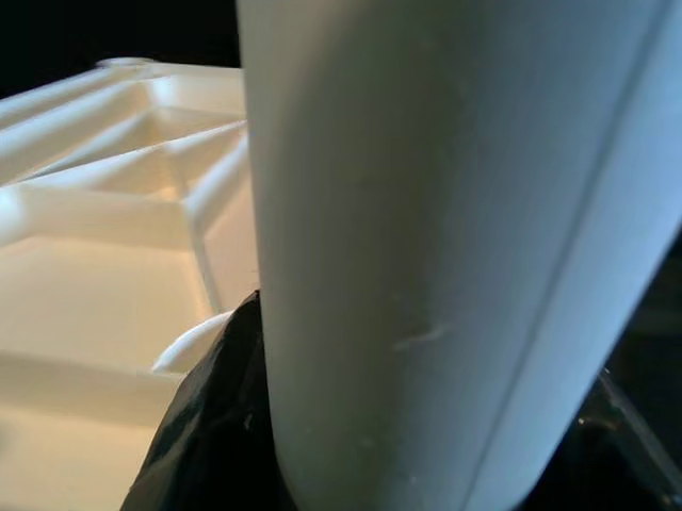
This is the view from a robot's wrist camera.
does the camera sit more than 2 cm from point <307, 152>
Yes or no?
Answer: Yes
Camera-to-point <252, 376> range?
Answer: Approximately 6.2 cm.
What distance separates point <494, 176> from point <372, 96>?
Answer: Straight line: 1.6 cm.
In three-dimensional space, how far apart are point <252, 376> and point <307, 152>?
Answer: Roughly 3.3 cm in a straight line.
